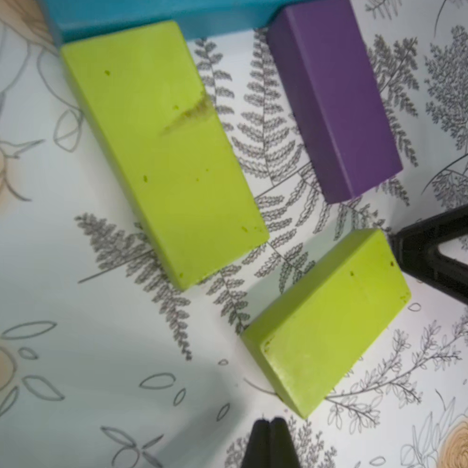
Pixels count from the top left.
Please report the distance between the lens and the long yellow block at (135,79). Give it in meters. About 0.078 m
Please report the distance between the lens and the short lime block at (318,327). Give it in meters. About 0.102 m
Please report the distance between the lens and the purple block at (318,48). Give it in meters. About 0.102 m
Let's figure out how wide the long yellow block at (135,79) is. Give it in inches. About 1.2 in
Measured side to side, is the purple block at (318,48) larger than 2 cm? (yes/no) Yes
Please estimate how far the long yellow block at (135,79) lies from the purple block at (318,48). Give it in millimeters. About 59 mm
